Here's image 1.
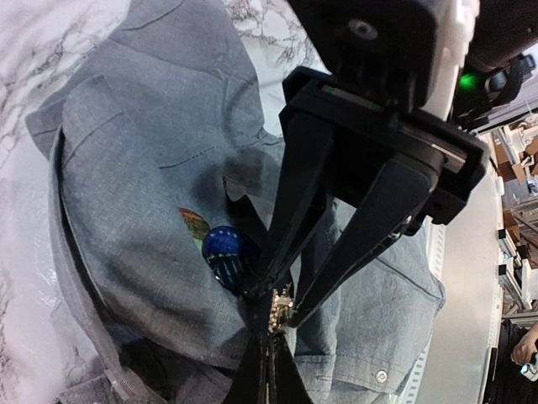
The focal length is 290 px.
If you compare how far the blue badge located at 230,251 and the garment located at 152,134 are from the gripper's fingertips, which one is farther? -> the garment
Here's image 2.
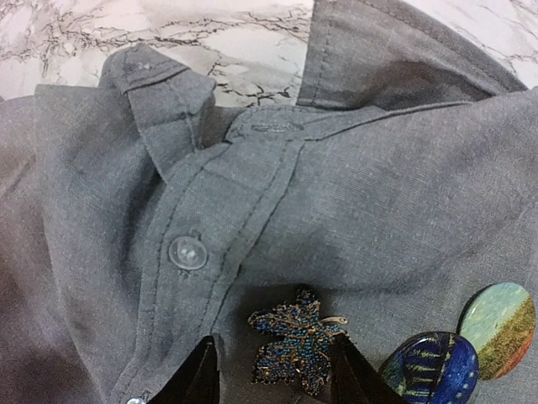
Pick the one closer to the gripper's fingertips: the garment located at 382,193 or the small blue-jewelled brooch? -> the small blue-jewelled brooch
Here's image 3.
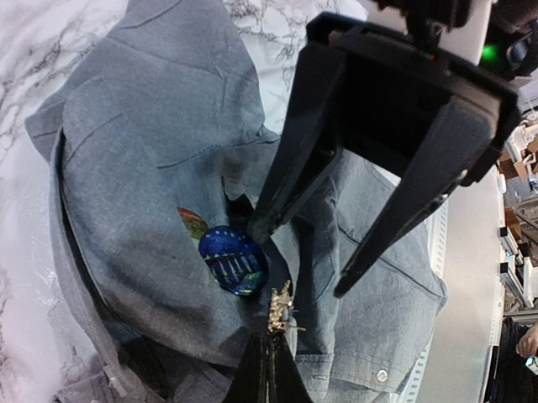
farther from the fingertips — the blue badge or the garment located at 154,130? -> the garment
